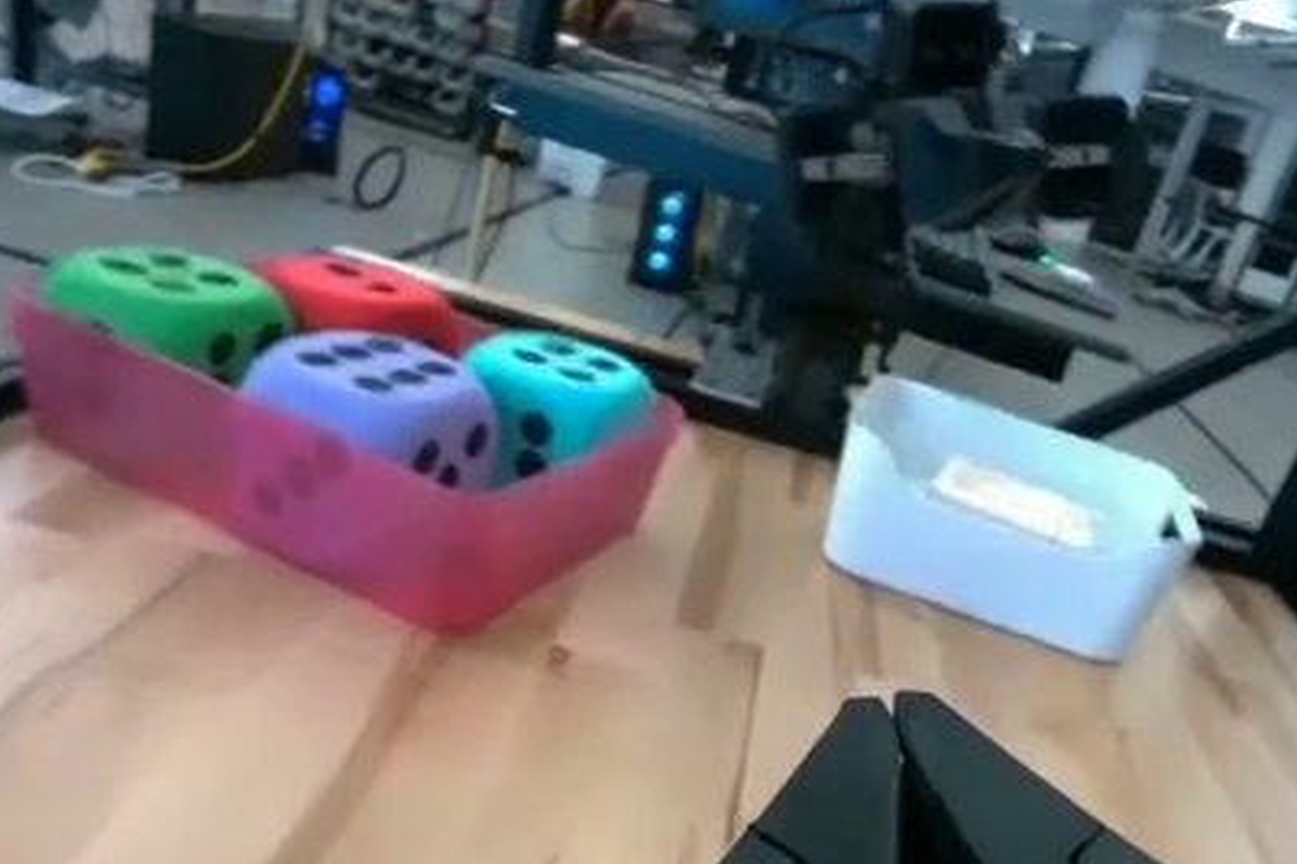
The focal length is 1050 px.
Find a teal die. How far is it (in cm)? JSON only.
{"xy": [574, 396], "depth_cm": 47.8}
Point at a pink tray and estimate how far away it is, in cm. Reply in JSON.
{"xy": [444, 554], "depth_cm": 40.3}
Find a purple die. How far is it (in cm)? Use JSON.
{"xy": [367, 383], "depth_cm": 42.2}
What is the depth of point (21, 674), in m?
0.336
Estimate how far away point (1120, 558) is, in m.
0.536
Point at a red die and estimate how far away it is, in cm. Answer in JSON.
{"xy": [350, 296], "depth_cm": 50.4}
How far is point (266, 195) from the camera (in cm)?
416.4
